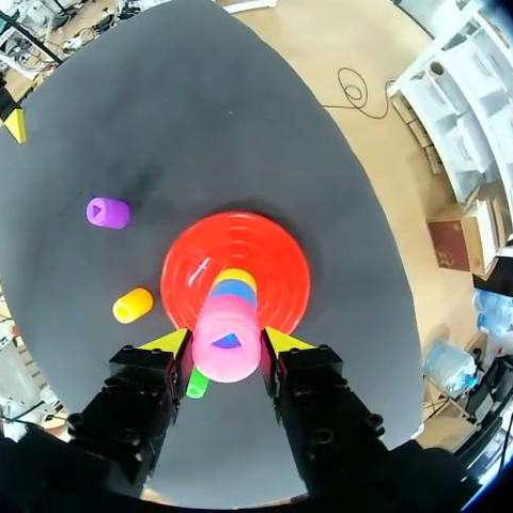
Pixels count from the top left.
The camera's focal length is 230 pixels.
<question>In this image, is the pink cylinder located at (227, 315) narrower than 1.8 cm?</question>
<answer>no</answer>
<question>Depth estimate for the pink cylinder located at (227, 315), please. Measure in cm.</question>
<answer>10.8 cm</answer>
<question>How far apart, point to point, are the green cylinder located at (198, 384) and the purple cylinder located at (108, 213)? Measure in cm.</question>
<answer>21.5 cm</answer>
